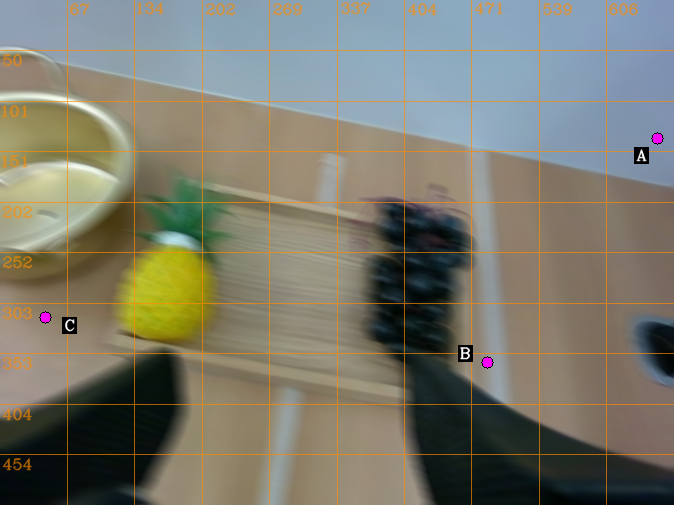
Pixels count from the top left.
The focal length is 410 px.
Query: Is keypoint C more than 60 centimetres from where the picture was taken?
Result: Nope.
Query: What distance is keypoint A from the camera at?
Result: ~44.1 centimetres.
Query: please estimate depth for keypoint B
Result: ~34.3 centimetres.
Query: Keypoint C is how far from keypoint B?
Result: ~35.5 centimetres.
